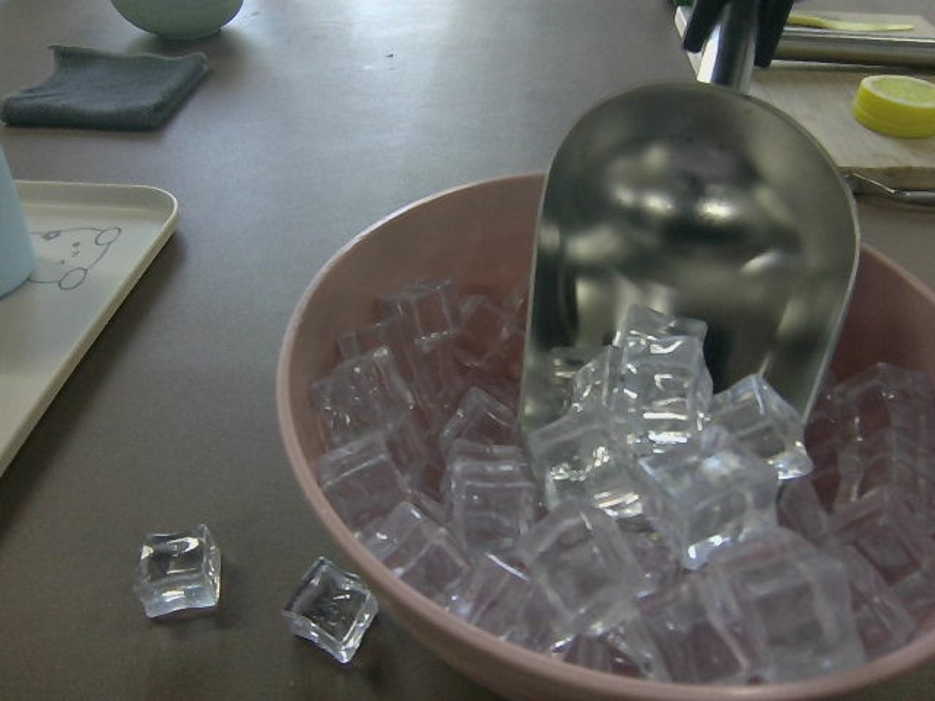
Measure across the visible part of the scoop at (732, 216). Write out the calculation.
True size ≈ 9.7 cm
Endpoints: (539, 216), (855, 216)
Apparent size = 855 - 539 = 316 px
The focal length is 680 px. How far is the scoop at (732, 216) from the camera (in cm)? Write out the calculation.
Depth = focal length * true size / apparent size = 680 * 9.7 / 316 = 20.9 cm
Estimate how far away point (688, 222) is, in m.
0.225
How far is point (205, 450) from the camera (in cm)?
28.5
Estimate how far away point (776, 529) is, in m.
0.160
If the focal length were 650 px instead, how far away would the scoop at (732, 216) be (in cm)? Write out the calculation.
Depth = focal length * true size / apparent size = 650 * 9.7 / 316 = 20.0 cm
